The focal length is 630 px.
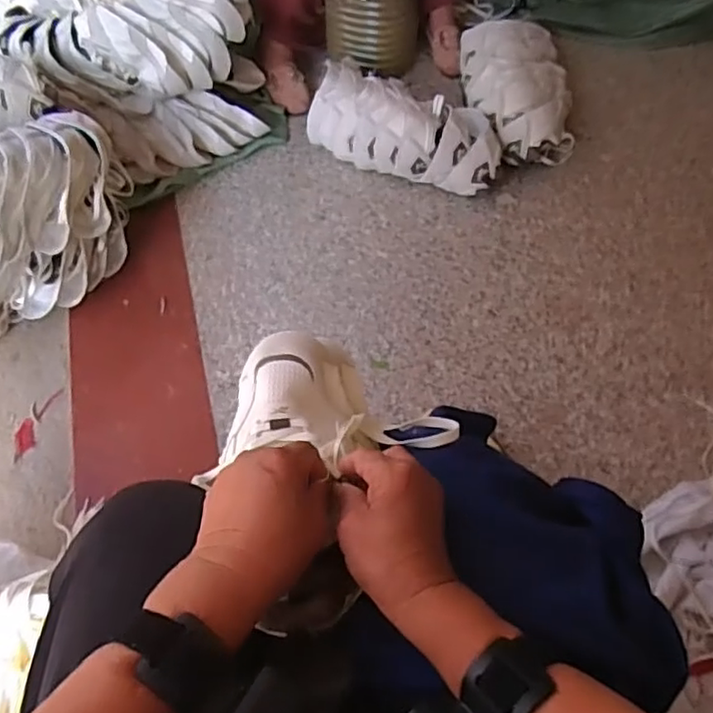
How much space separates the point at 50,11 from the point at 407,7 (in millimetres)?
694

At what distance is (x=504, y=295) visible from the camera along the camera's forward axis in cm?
109.4

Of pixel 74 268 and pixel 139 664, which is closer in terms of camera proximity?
pixel 139 664

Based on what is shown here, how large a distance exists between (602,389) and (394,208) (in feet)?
1.66

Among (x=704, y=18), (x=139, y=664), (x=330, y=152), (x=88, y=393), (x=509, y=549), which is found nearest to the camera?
(x=139, y=664)

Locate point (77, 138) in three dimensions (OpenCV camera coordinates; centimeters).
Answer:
(-41.8, -32.6, 94.7)

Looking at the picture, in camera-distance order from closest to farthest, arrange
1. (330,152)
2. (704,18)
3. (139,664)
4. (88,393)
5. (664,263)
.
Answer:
(139,664) → (88,393) → (664,263) → (330,152) → (704,18)

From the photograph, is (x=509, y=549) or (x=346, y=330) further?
(x=346, y=330)

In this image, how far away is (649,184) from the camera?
4.031 feet

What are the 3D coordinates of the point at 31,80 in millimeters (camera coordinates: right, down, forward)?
(-490, -415, 951)

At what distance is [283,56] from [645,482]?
109.8 cm

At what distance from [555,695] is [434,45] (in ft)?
4.64

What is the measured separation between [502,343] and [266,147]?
0.63 meters

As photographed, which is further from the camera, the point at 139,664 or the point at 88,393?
the point at 88,393

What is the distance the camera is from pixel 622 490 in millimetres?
911

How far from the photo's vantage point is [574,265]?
1.12 metres

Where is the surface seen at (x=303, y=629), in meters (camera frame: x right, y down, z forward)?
(-0.035, 0.179, 0.416)

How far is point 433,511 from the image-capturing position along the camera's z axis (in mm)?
396

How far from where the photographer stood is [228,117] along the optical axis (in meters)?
1.24

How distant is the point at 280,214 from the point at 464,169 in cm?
35.2

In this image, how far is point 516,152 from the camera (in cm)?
119.8

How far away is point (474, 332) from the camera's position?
1056 mm

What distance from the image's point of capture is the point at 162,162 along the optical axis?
47.88 inches
